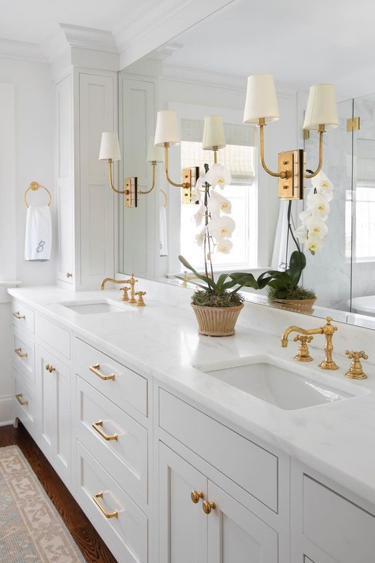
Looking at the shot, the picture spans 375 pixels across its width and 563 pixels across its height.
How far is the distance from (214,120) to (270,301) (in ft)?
2.68

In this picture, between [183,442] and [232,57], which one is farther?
[232,57]

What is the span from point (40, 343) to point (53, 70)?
181cm

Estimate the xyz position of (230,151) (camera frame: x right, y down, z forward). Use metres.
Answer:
(0.18, -0.55, 2.21)

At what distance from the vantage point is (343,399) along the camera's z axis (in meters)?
1.26

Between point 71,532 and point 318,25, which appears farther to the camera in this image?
point 71,532

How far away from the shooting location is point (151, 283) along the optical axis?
9.79ft

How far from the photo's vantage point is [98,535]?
222 cm

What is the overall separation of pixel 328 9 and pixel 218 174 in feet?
2.18

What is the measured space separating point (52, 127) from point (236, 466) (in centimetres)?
291

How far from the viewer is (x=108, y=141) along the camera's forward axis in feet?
9.68

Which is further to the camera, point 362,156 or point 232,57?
point 232,57

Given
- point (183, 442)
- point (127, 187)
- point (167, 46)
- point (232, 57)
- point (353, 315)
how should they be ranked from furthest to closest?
point (127, 187) → point (167, 46) → point (232, 57) → point (353, 315) → point (183, 442)

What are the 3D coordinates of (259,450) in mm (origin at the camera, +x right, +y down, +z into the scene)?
(153, 358, 1112)

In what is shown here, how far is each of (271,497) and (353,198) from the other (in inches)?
38.5

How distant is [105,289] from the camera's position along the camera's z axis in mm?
3342

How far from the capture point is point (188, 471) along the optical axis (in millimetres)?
1384

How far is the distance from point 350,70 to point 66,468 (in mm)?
2033

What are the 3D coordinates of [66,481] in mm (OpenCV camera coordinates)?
(-567, 933, 2451)

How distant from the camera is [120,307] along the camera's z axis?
284 centimetres

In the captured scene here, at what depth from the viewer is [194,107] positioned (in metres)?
2.44

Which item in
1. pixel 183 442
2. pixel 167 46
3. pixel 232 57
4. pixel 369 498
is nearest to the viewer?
pixel 369 498

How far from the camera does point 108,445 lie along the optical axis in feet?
6.42
